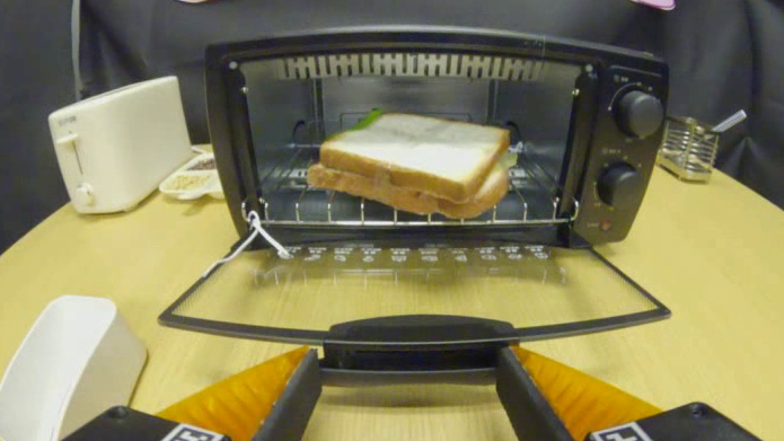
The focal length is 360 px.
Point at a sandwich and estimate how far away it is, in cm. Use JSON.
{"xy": [423, 165], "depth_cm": 24.7}
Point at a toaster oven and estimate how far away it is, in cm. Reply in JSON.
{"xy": [503, 278], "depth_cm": 27.2}
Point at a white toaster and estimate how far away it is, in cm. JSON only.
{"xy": [122, 137], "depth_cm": 32.3}
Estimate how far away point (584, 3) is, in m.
0.578
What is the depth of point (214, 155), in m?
0.238
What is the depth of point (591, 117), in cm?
22.9
